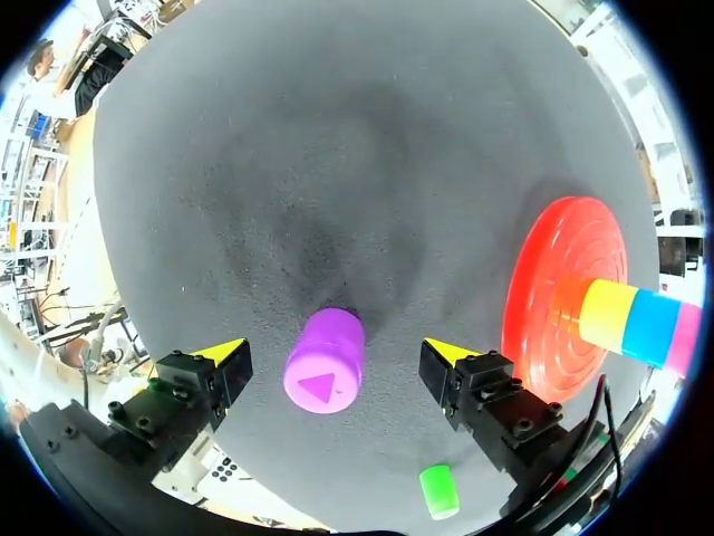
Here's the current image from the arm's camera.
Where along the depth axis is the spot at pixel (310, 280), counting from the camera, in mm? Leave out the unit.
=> 129
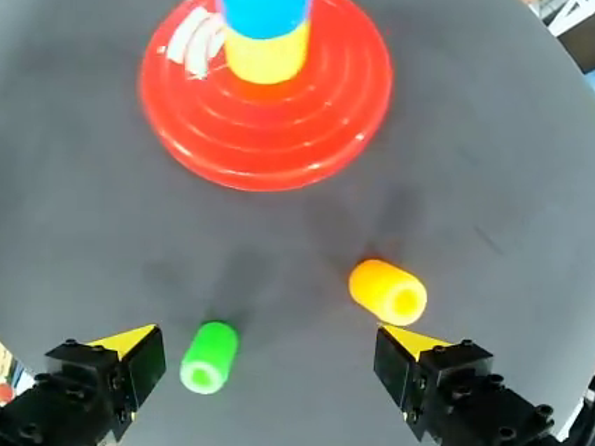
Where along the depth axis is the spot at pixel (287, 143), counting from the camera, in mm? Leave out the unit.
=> 166
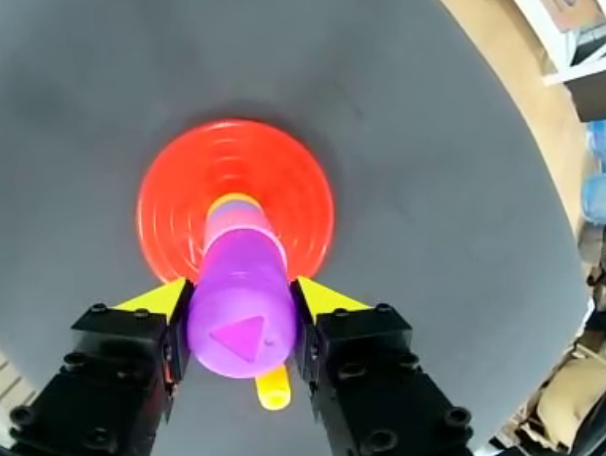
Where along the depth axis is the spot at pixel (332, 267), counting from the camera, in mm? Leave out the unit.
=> 320
